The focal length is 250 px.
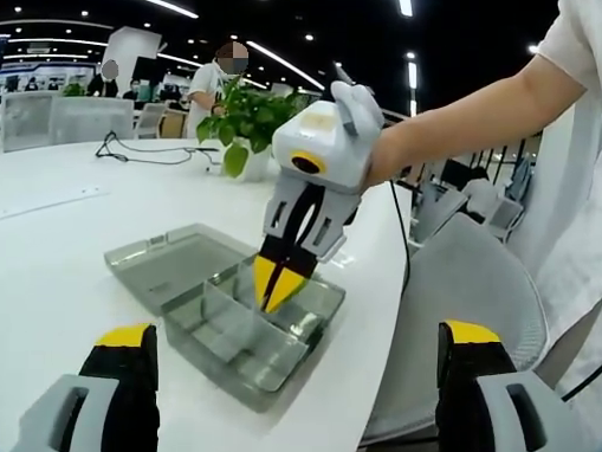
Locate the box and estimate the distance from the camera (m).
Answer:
(208, 331), 0.216 m

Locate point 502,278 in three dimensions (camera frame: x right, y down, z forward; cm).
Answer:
(23.9, 6.5, 22.0)

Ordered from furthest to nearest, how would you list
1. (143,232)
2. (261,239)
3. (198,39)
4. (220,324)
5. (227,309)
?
(198,39) → (261,239) → (143,232) → (220,324) → (227,309)

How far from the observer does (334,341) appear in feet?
0.833

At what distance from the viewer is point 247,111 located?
63.0cm

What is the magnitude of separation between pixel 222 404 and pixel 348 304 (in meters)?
0.215

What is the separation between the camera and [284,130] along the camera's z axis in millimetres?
167

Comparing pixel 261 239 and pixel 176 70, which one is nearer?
pixel 261 239

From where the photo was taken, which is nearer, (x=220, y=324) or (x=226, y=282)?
(x=220, y=324)

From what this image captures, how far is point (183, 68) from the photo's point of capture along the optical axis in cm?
427.2

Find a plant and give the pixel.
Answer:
[248,126]

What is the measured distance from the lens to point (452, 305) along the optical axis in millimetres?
259

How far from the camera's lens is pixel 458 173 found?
3032 millimetres

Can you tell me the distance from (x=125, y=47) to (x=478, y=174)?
259.71 inches

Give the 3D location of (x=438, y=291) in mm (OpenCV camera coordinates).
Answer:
(198, 96, 313)

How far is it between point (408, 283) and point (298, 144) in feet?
1.161

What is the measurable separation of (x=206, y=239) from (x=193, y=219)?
11.4cm

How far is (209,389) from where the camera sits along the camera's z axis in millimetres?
160

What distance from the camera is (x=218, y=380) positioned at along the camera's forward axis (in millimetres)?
172
